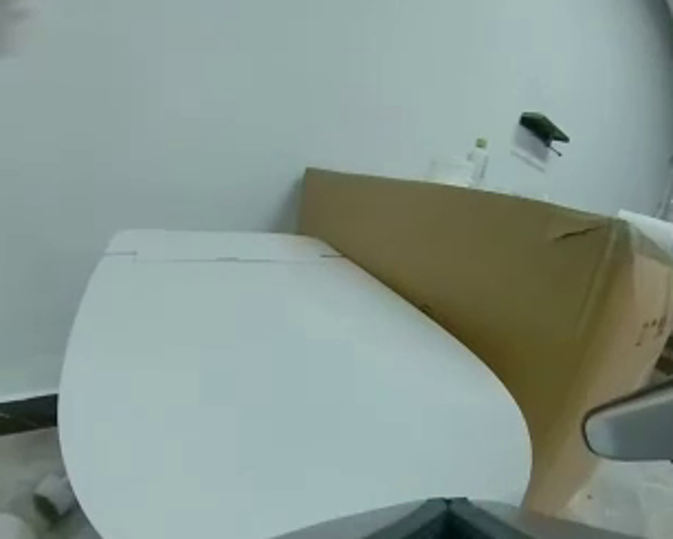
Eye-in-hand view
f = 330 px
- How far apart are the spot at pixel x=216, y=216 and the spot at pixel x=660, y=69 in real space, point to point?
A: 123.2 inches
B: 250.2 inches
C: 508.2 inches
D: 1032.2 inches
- A: 123.2 inches
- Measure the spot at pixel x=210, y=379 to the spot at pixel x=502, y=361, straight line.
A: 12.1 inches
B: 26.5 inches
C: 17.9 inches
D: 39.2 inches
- A: 12.1 inches
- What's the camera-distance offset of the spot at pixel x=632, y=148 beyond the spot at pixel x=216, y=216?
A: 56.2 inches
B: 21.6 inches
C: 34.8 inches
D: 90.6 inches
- C: 34.8 inches
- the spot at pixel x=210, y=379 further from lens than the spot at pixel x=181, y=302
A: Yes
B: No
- B: No
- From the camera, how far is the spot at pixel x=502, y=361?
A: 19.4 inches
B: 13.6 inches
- B: 13.6 inches
